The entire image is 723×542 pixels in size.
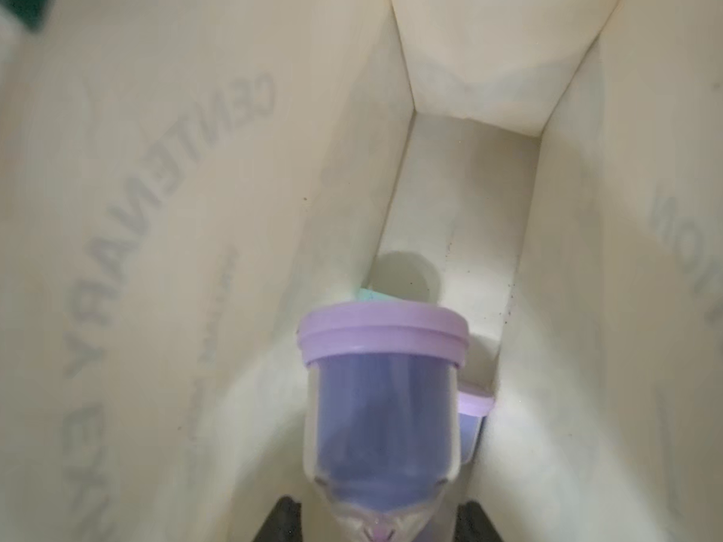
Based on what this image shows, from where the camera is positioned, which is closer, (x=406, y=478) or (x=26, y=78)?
(x=26, y=78)

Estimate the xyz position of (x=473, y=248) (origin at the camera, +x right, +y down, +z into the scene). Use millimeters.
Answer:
(67, -12, 234)

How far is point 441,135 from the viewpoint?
0.802ft

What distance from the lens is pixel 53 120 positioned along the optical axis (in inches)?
2.64

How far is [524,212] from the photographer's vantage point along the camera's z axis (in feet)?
0.744

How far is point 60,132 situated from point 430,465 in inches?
3.46

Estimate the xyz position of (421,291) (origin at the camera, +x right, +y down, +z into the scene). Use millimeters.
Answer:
(37, 12, 239)

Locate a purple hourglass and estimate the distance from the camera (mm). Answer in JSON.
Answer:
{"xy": [383, 413], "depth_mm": 87}

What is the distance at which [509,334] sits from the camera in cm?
21.7

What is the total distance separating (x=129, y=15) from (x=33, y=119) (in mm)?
22

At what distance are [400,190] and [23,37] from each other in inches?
7.96

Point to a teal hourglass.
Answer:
(373, 296)

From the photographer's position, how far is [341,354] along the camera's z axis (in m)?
0.092

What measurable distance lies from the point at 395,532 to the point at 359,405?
0.085 feet

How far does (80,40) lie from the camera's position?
0.067 m

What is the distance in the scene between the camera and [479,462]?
214 mm

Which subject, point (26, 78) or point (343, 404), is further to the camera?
point (343, 404)

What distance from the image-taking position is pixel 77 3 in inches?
2.56
